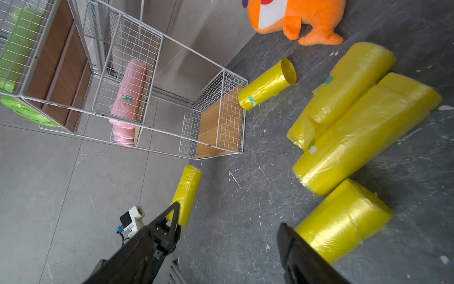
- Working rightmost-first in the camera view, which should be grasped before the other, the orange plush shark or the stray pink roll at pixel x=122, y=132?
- the orange plush shark
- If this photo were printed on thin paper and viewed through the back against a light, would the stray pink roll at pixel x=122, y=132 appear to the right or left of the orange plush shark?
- right
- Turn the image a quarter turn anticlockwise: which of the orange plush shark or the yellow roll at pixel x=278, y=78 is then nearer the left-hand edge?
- the orange plush shark
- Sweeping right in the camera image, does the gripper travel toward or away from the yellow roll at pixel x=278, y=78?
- toward
